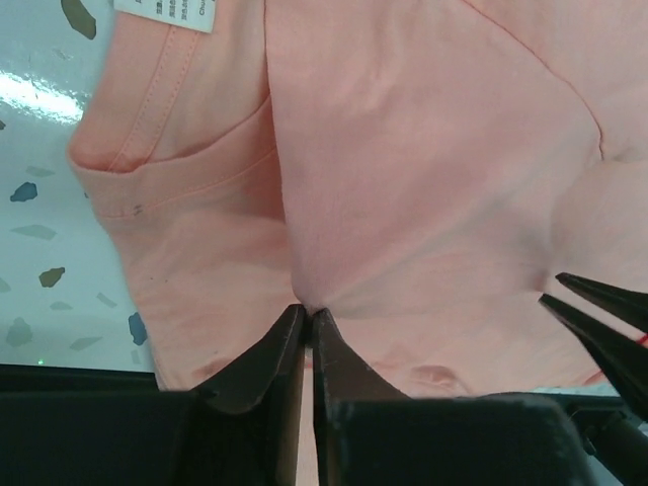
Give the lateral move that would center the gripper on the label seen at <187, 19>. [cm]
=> 4.6cm to the left
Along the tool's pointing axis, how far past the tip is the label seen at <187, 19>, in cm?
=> 8.4cm
